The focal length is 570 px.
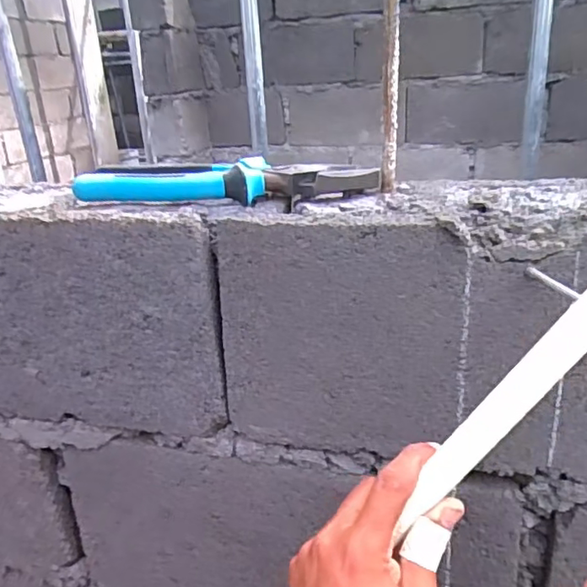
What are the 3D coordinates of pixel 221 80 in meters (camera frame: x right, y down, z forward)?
(-0.265, -0.781, 2.094)

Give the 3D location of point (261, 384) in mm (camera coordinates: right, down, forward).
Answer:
(-24, 70, 441)

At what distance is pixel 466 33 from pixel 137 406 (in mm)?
1709

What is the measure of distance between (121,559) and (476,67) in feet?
5.739

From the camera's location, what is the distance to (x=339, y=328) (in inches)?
15.88

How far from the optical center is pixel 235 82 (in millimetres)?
2097

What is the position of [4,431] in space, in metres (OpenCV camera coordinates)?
(-0.271, 0.129, 0.536)

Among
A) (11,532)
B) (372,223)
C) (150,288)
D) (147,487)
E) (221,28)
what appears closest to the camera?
(372,223)

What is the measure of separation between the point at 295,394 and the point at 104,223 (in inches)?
7.56

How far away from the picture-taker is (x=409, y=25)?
1.821 meters

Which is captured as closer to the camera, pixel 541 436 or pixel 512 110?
pixel 541 436

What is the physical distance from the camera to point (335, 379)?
422 millimetres

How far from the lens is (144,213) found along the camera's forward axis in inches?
16.66

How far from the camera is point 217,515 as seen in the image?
0.508 m

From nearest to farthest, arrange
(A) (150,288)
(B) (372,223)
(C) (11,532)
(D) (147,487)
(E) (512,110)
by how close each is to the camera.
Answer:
(B) (372,223), (A) (150,288), (D) (147,487), (C) (11,532), (E) (512,110)

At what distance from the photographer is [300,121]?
203.1cm

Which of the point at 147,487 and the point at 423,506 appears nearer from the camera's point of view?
the point at 423,506

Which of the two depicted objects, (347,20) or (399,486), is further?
(347,20)

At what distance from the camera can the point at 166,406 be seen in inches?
18.65

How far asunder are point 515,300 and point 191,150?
1.814m

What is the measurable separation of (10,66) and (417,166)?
1431 millimetres

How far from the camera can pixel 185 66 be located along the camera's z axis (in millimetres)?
1994

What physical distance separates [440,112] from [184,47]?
0.905m
